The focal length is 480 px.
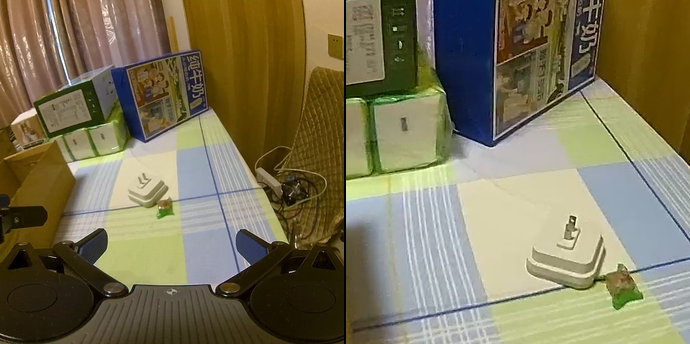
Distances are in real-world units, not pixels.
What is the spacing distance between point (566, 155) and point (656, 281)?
0.222 m

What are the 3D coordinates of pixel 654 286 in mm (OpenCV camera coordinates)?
(128, 106, 431)

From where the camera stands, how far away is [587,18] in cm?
70.2

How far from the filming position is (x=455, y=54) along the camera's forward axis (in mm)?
571

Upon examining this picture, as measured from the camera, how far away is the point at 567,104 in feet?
2.368

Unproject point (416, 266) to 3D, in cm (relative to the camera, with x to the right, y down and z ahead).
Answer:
(-9.6, 8.6, 43.9)

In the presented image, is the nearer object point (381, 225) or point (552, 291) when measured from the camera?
point (552, 291)

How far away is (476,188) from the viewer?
21.29 inches

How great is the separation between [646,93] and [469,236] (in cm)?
58.0

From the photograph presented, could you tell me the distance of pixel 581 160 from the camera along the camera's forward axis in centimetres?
60.0

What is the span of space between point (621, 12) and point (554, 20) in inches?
9.20

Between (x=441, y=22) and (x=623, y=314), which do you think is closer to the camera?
(x=623, y=314)

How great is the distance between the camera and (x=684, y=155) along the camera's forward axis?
105.8 cm

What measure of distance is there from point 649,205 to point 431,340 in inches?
11.42

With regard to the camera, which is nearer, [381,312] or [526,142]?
[381,312]

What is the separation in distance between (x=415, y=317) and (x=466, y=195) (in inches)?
6.82

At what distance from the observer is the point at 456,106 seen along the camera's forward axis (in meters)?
0.613

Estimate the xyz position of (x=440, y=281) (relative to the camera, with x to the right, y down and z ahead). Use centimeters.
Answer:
(-7.0, 9.8, 42.5)

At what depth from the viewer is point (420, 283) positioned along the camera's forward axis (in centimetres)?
42.1

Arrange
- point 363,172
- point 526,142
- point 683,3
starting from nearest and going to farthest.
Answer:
point 363,172 < point 526,142 < point 683,3

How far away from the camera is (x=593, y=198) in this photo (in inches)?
21.14

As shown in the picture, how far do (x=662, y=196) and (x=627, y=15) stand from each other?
0.405m

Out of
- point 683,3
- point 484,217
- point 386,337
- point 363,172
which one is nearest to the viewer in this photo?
point 386,337
